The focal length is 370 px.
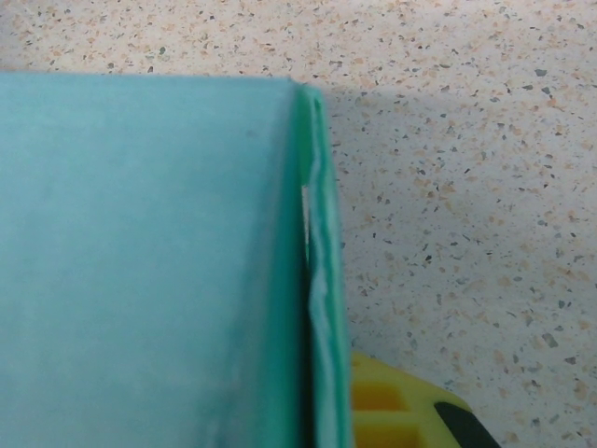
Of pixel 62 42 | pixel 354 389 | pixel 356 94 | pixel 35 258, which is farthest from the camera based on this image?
pixel 62 42

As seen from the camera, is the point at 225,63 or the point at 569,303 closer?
the point at 569,303

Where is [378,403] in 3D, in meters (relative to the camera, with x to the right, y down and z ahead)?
(0.015, 0.035, 0.072)

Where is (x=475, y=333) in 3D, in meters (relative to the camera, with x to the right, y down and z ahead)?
(0.058, 0.035, 0.119)

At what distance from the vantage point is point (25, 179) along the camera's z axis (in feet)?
0.400

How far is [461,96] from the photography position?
149 mm

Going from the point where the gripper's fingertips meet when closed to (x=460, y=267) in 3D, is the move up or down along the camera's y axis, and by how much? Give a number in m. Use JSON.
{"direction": "up", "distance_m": 0.021}

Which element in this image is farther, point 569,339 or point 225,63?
point 225,63

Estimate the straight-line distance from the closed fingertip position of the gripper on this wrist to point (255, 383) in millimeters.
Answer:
22

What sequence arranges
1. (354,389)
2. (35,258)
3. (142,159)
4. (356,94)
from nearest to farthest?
1. (354,389)
2. (35,258)
3. (142,159)
4. (356,94)

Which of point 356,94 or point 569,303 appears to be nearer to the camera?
point 569,303

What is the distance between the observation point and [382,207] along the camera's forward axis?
0.138 m

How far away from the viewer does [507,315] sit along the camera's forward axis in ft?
0.394

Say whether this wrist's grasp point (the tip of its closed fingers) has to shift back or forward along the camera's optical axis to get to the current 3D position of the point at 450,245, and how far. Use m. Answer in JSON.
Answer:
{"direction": "forward", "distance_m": 0.037}

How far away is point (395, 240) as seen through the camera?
13.3cm

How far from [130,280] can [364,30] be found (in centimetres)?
14.5

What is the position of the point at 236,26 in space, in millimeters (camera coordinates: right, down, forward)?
(-31, -98, 177)

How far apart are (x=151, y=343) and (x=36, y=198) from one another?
0.067 m

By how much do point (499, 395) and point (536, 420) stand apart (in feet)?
0.038

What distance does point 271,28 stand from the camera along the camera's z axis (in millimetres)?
174

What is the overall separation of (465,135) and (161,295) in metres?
0.124

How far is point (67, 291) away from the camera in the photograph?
0.099 m

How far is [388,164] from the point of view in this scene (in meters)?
0.143

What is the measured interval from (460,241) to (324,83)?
0.087m

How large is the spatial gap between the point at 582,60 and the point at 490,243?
0.294 feet

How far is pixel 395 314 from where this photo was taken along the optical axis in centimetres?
12.5

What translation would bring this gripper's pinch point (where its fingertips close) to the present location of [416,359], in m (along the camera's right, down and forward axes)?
(0.037, 0.009, 0.026)
